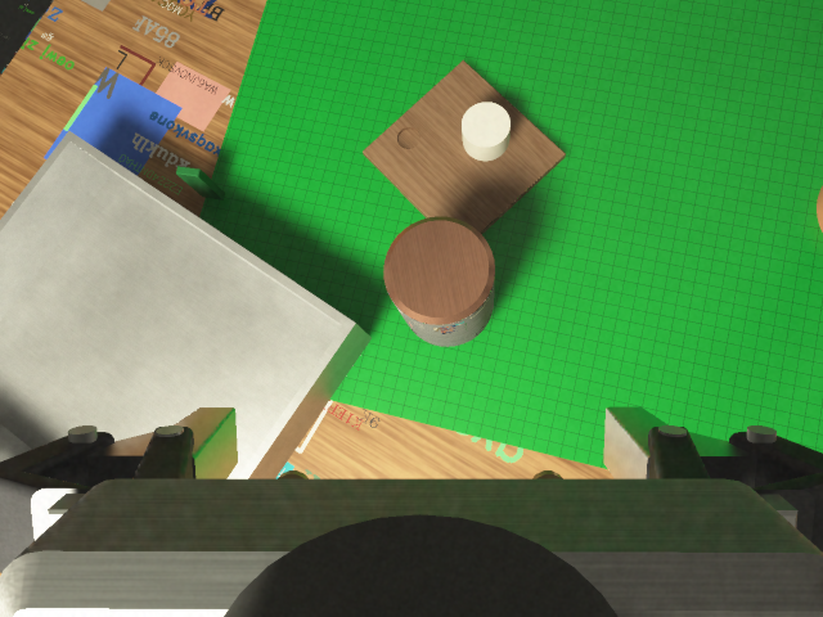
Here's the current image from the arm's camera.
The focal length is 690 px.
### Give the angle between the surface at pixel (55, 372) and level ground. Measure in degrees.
0

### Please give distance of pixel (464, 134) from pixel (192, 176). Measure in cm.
21.9

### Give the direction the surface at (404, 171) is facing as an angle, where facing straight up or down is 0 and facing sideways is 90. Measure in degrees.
0

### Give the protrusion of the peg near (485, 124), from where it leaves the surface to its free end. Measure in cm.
2.7

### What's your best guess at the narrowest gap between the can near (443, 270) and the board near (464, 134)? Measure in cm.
0.5

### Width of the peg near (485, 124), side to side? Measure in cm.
3.9

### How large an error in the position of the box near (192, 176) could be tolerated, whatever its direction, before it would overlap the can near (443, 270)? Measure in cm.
17.8

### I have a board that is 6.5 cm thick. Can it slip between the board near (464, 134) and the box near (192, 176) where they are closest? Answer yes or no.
yes

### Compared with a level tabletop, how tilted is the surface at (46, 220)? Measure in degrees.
90

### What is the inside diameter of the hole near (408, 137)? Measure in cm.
2.0

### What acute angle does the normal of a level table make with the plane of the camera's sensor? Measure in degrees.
77

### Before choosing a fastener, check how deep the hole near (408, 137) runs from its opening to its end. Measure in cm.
0.5

